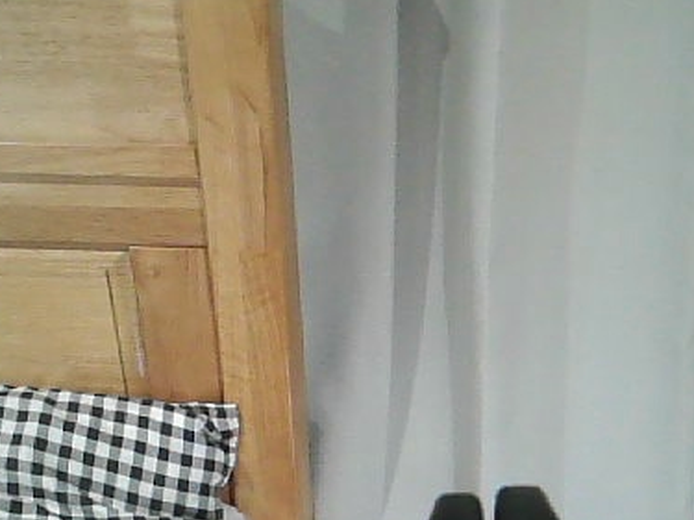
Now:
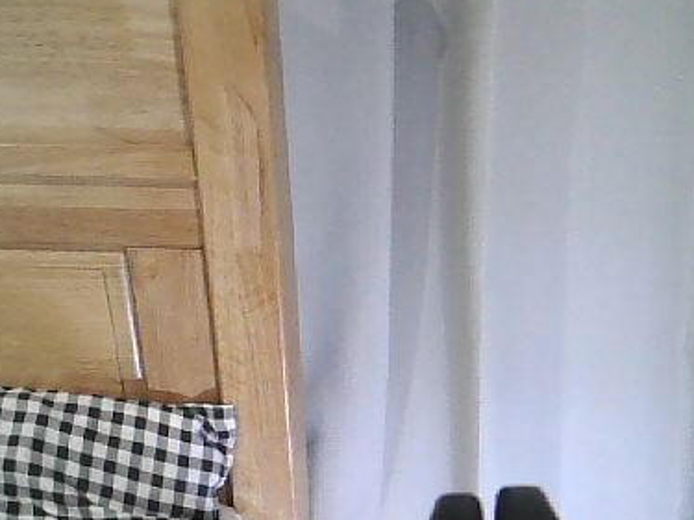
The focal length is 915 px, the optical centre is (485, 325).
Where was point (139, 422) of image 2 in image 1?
[142, 421]
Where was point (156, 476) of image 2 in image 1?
[159, 475]
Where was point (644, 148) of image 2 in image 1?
[648, 148]
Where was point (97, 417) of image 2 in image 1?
[99, 416]
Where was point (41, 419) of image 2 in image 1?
[44, 418]
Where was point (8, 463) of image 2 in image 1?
[11, 462]
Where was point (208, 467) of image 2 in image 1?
[210, 466]
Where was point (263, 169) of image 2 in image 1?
[266, 168]
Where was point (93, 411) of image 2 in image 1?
[96, 410]
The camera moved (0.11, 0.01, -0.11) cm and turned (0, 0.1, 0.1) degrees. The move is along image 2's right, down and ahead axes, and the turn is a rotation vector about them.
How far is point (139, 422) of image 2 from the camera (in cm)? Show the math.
Same point in image 1: (142, 421)
Lens distortion: small
Without the rotation = (142, 421) rotated by (0, -0.1, -0.1) degrees = (140, 422)
Shift in x = 140 - 139 = 1 px, too small to triangulate
Depth by eye ≈ 79.4 cm
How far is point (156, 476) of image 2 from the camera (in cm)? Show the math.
Same point in image 1: (159, 475)
Lens distortion: small
Without the rotation = (159, 475) rotated by (0, -0.1, -0.1) degrees = (157, 476)
Shift in x = 157 - 156 = 1 px, too small to triangulate
Depth by eye ≈ 78.6 cm
